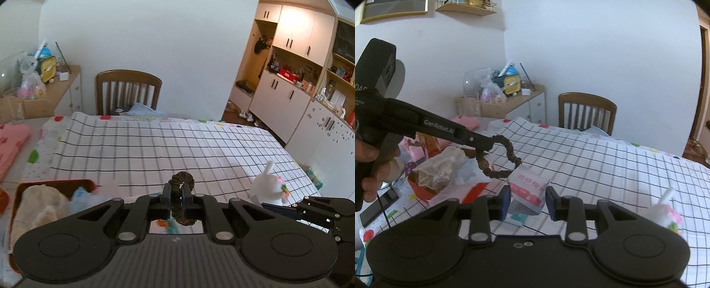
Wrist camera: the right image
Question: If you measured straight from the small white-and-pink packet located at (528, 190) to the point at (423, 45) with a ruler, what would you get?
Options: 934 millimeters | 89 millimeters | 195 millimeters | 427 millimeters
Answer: 934 millimeters

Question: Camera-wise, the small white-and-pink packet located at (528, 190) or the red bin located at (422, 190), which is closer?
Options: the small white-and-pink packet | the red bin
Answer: the small white-and-pink packet

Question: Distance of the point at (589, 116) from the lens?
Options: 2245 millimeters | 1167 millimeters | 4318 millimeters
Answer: 1167 millimeters

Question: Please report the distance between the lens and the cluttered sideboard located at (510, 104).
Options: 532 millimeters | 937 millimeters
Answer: 937 millimeters

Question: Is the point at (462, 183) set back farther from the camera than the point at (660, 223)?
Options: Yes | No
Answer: Yes

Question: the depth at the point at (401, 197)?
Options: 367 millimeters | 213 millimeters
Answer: 367 millimeters

